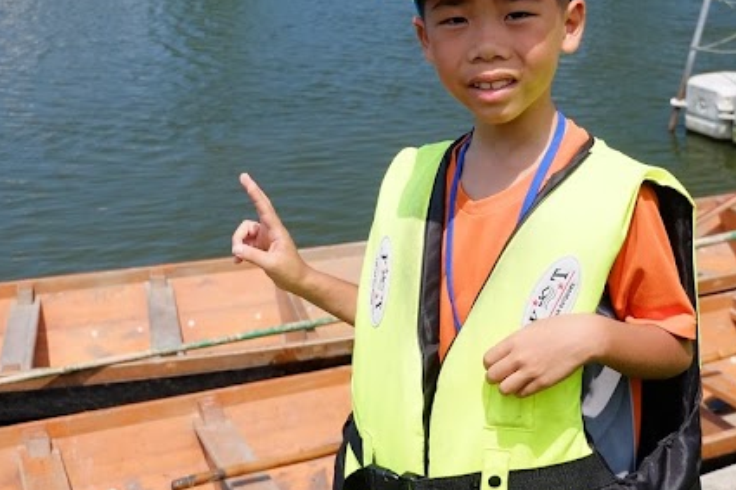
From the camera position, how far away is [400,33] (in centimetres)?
2100

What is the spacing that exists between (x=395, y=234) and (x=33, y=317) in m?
5.43

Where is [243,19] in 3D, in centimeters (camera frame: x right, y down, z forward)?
(-272, -497, 2308)

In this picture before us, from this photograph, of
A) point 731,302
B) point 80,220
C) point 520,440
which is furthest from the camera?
point 80,220

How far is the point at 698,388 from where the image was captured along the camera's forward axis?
5.93ft

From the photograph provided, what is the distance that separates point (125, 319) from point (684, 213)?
5.90 metres

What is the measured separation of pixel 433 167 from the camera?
1.93 metres

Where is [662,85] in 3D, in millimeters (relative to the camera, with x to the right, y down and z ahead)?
(4533, -2450, 15601)

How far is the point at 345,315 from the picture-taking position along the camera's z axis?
2165 millimetres

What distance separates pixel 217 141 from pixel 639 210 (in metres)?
13.1

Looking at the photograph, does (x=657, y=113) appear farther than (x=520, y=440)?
Yes

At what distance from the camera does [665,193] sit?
5.63 ft

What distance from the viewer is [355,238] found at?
1078 cm

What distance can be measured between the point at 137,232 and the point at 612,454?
10.0 metres

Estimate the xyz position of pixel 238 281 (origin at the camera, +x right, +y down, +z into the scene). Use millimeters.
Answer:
(-898, 246, 7491)

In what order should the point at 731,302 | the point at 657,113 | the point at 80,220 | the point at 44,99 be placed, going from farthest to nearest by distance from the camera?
the point at 44,99 > the point at 657,113 > the point at 80,220 > the point at 731,302

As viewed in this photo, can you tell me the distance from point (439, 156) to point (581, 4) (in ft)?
1.28

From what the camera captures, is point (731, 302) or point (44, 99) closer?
point (731, 302)

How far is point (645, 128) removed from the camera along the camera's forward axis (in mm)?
13568

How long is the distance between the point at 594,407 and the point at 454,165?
515mm

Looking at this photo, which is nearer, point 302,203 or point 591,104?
point 302,203

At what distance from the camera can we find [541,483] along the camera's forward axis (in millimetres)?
1670

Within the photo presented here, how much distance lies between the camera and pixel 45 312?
23.5 ft
